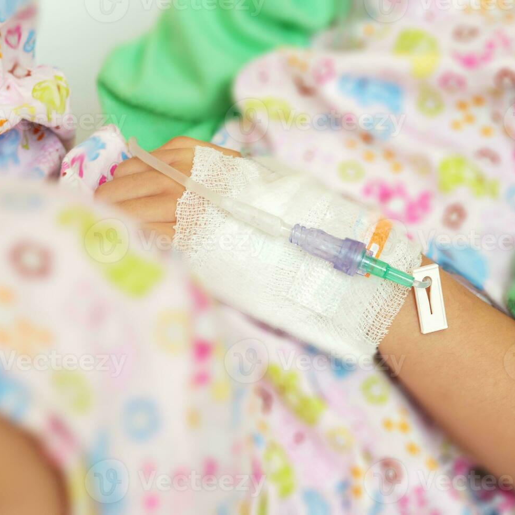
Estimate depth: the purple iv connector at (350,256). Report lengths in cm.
It's 27.4cm away.

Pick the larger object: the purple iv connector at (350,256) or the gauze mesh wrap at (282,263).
I think the gauze mesh wrap.

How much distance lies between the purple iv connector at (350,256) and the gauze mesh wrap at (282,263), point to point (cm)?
About 2.8cm apart.

